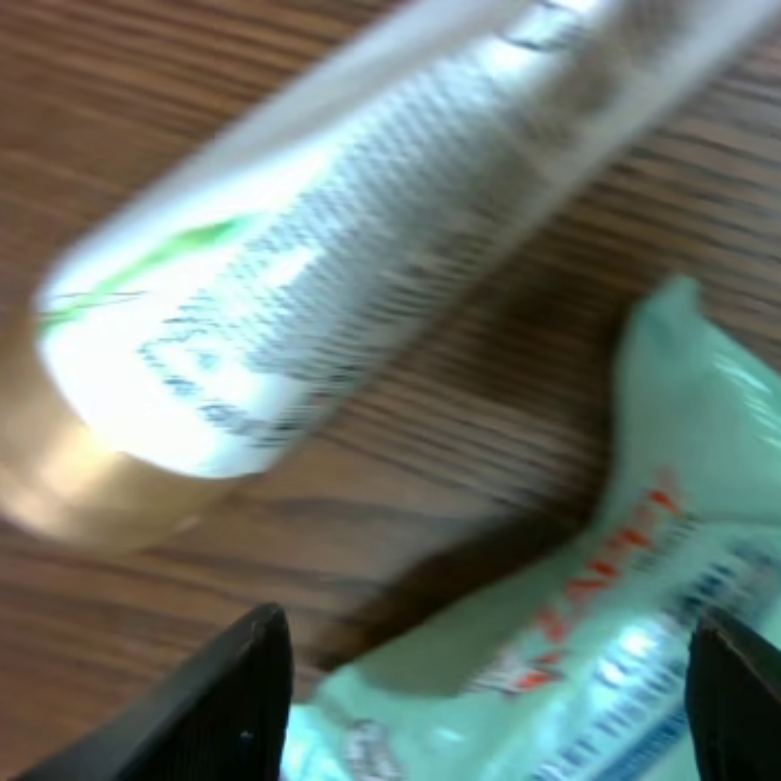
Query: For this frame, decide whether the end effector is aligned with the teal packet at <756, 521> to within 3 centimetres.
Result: nope
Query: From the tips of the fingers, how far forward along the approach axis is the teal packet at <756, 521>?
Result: 17 millimetres
